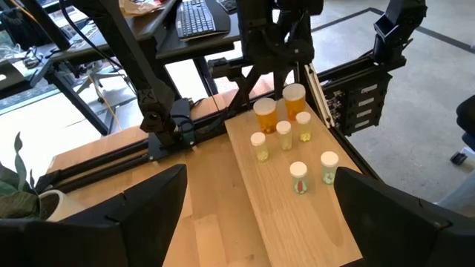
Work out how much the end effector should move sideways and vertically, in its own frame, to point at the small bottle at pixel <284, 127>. 7.1 cm right and 8.0 cm down
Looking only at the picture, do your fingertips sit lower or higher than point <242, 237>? higher
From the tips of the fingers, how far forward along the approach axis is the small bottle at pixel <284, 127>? 32.4 cm
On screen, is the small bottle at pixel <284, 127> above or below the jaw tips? above
